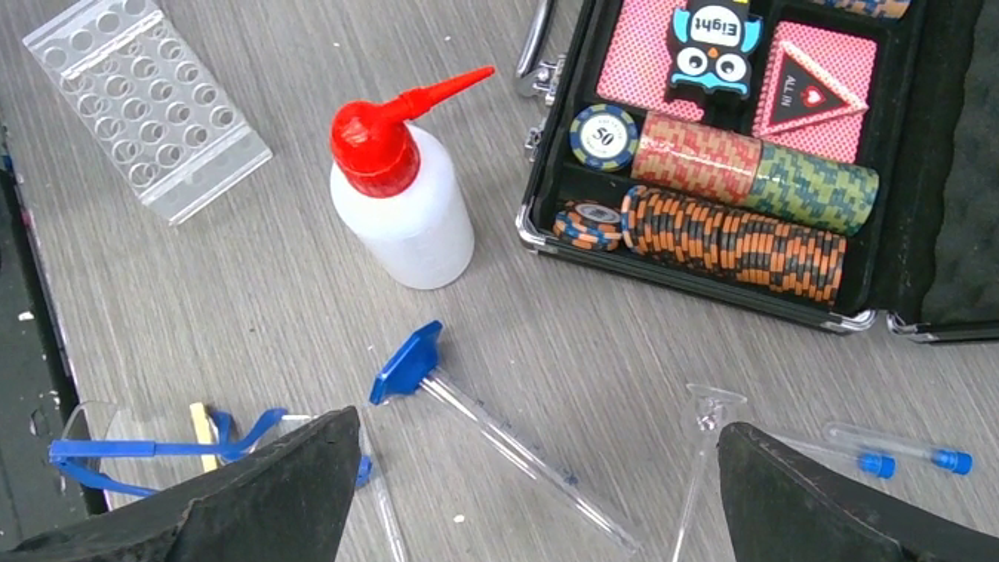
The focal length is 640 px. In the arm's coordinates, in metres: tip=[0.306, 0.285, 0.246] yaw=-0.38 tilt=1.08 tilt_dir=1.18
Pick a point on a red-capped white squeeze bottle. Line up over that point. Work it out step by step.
Red-capped white squeeze bottle: at (399, 203)
Going straight down, the gripper lands at: (534, 463)
Gap right in the image: about -0.061 m
Gap up in the image: about 0.110 m
Image right, in the arm's axes = (cos(yaw), sin(yaw)) = (cos(-0.38), sin(-0.38)) = (0.929, -0.371)
Image up, in the arm's axes = (-sin(yaw), cos(yaw)) = (0.371, 0.929)
Move = gap right * image right + gap up * image up = -0.061 * (0.929, -0.371) + 0.110 * (0.371, 0.929) = (-0.016, 0.125) m
Target = tip + move = (0.306, 0.285) + (-0.016, 0.125) = (0.290, 0.410) m
Distance to move = sqrt((-0.016)^2 + 0.125^2) = 0.126 m
Lined up to begin with (within 0.02 m)? 0.126 >= 0.02, so no
